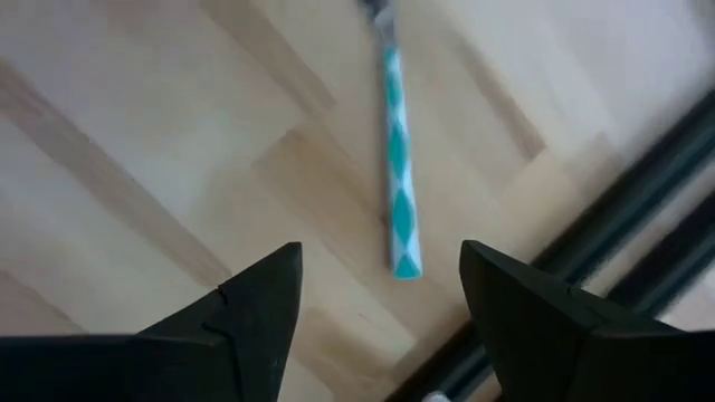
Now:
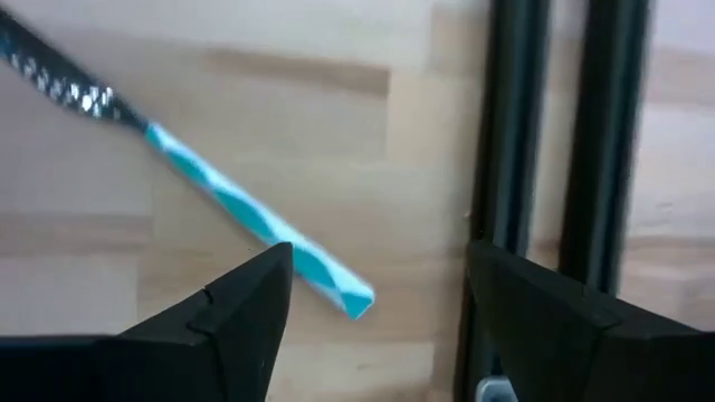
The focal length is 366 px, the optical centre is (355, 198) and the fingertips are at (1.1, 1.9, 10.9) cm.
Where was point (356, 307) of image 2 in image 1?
[403, 271]
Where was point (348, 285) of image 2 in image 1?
[412, 251]
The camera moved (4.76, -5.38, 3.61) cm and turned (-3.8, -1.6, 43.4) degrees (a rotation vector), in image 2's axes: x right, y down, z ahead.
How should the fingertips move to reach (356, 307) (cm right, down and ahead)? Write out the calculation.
Match in image 1: (403, 271)
Lens distortion: small
Corrected for the turn = (403, 271) rotated by (3.8, 1.6, -43.4) degrees = (440, 192)
Parallax in y = 192 - 307 = -115 px
Pixels from centre = 192 - 198 = -6 px
Depth = (focal length * move down - pixels from centre * move ahead) / parallax = (366 * (-5.38) - (-6) * 3.61) / (-115) = (-1969.08 - (-21.66)) / (-115) = -1947.42 / (-115) = 16.9 cm
Right of the camera = (x - centre x) * depth / focal length = (356 - 355) * 16.9 / 366 = 0.0 cm
Down from the camera = (y - centre y) * depth / focal length = (307 - 198) * 16.9 / 366 = 5.0 cm
From the fingertips = (right, down, depth) - fingertips = (0.0, 5.0, 16.9) - (1.1, 1.9, 10.9) = (-1.1, 3.1, 6.0) cm
Between the fingers? no
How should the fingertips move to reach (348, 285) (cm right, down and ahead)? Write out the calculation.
Match in image 1: (412, 251)
Lens distortion: small
Corrected for the turn = (412, 251) rotated by (3.8, 1.6, -43.4) degrees = (434, 172)
Parallax in y = 172 - 285 = -113 px
Pixels from centre = 172 - 198 = -26 px
Depth = (focal length * move down - pixels from centre * move ahead) / parallax = (366 * (-5.38) - (-26) * 3.61) / (-113) = (-1969.08 - (-93.86)) / (-113) = -1875.22 / (-113) = 16.6 cm
Right of the camera = (x - centre x) * depth / focal length = (348 - 355) * 16.6 / 366 = -0.3 cm
Down from the camera = (y - centre y) * depth / focal length = (285 - 198) * 16.6 / 366 = 3.9 cm
From the fingertips = (right, down, depth) - fingertips = (-0.3, 3.9, 16.6) - (1.1, 1.9, 10.9) = (-1.4, 2.0, 5.7) cm
Between the fingers? no
